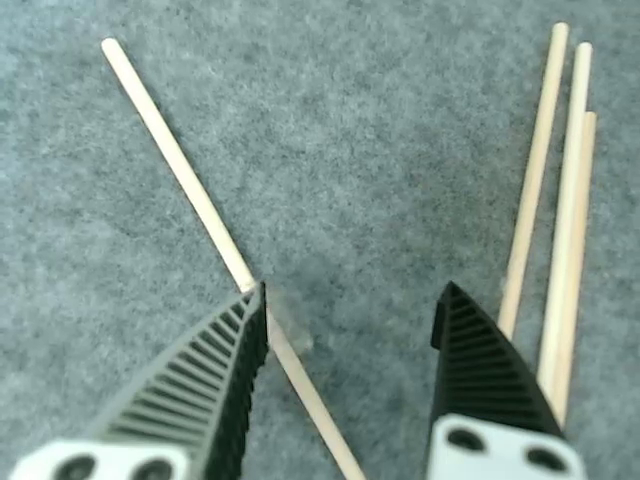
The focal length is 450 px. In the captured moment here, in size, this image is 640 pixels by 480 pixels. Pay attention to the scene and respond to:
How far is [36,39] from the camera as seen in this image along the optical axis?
0.144m

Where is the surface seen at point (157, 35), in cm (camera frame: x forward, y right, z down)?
(15.1, -5.4, -6.8)

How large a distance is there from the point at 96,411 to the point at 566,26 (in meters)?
0.217

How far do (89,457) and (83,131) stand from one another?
0.108 metres

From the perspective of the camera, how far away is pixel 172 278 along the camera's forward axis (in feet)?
0.477

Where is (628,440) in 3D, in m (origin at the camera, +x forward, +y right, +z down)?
(0.170, 0.118, 0.076)

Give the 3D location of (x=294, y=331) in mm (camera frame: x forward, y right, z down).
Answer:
(150, -8, 30)

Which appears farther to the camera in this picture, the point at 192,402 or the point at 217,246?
the point at 217,246

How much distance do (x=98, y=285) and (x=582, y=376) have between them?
0.173 m

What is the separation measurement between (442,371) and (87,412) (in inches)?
4.31

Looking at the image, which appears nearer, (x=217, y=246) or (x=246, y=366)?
(x=246, y=366)

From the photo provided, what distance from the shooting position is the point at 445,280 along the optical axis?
0.527 feet

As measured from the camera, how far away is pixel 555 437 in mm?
77

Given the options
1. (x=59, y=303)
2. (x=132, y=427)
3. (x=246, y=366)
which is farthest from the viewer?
(x=59, y=303)

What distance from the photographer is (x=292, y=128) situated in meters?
0.156

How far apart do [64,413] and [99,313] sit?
0.031 m

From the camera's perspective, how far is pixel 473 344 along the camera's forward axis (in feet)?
0.336

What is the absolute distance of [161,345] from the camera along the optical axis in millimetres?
144

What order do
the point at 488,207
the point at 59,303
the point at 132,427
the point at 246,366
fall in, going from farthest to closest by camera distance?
the point at 488,207
the point at 59,303
the point at 246,366
the point at 132,427

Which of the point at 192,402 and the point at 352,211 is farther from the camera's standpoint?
the point at 352,211

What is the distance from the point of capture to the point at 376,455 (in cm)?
15.3

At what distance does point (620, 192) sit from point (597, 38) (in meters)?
0.062

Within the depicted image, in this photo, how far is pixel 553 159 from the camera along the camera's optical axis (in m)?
0.172
